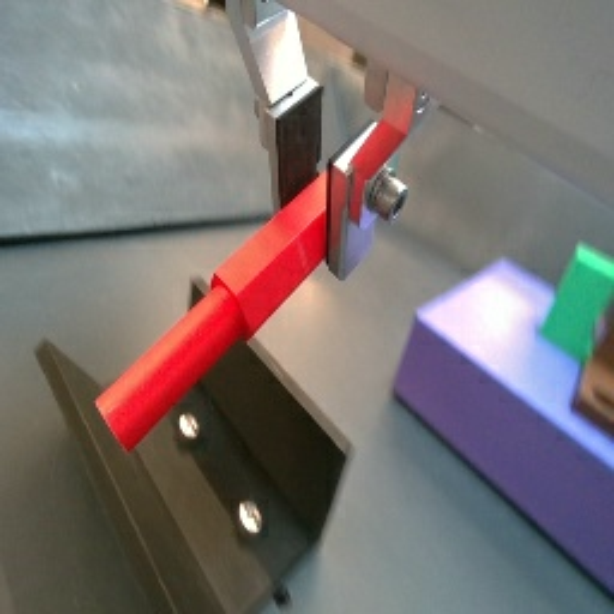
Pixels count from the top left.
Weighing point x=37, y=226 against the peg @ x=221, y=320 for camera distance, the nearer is the peg @ x=221, y=320.
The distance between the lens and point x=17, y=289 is 24.9 centimeters.
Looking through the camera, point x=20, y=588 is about 13.6 centimeters away.
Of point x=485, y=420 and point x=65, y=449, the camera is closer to point x=65, y=449.
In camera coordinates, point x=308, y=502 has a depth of 17.6 centimeters.
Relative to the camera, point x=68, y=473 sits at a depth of 17.1 centimeters.
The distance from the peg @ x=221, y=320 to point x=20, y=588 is 10.8 centimeters.
